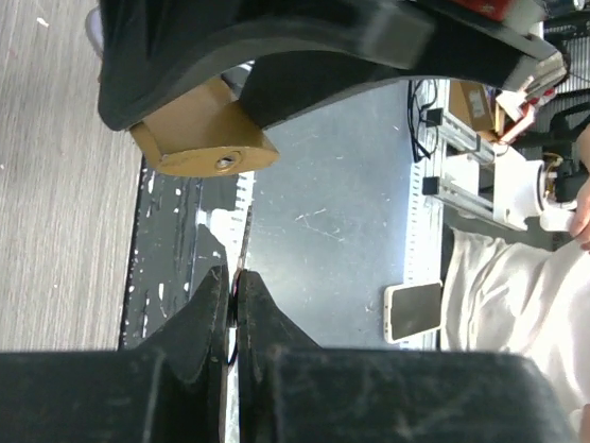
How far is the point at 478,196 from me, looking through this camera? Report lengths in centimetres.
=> 88
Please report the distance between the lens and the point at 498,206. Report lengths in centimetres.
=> 96
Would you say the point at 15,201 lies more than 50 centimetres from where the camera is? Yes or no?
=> No.
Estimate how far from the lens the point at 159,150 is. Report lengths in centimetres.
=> 15
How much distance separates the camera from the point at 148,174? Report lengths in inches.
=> 15
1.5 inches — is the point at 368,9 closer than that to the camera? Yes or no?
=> No.
